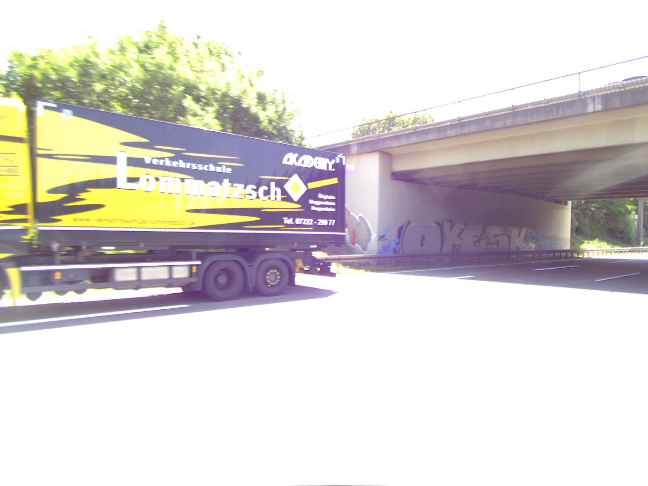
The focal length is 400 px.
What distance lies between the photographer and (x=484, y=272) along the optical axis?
1758 centimetres

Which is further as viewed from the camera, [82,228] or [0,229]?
[82,228]

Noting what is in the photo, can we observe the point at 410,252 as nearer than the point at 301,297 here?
No

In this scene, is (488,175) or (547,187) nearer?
(488,175)

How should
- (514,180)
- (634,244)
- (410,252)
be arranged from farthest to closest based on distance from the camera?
(634,244) > (514,180) > (410,252)

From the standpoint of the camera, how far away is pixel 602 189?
104 feet

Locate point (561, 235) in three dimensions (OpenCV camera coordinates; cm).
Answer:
(2250, -74, 3734)

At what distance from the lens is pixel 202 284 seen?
9.83m

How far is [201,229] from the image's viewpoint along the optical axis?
369 inches

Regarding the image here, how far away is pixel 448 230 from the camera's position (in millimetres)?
26232

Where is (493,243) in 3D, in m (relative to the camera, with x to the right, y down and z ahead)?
(12.80, 0.02, 29.87)

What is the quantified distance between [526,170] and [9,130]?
927 inches

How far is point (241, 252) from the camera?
10.7 m

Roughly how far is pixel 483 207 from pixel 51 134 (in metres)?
26.3

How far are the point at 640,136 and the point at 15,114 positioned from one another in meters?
18.5

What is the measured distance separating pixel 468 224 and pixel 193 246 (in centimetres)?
2229

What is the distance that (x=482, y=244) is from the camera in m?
29.0

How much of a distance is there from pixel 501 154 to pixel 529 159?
2.73m

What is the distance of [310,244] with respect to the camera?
1135cm

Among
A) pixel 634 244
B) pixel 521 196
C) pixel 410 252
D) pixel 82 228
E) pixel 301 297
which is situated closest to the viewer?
pixel 82 228

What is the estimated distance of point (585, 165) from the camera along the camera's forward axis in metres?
20.4

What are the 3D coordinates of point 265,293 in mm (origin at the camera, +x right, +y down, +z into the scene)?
(-1622, 1331, 11158)

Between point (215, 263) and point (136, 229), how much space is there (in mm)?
1853
